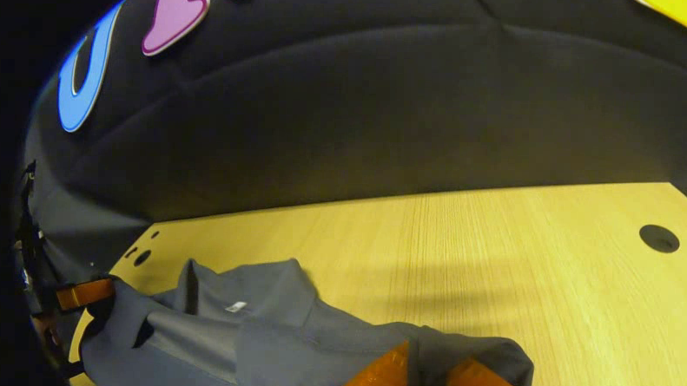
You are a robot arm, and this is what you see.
Q1. What's the distance from my viewpoint to the spot at (244,292)? Tell me briefly.
A1. 10.9 in, roughly.

Q2. What's the distance from my viewpoint to the garment at (243,356)? Tell me briefly.
A2. 6.5 in, roughly.

Q3. What's the distance from my viewpoint to the spot at (364,186)? Tell me briefly.
A3. 14.4 in, roughly.

Q4. What's the distance from my viewpoint to the black cloth wall at (419,114)? Tell me briefly.
A4. 10.7 in, roughly.

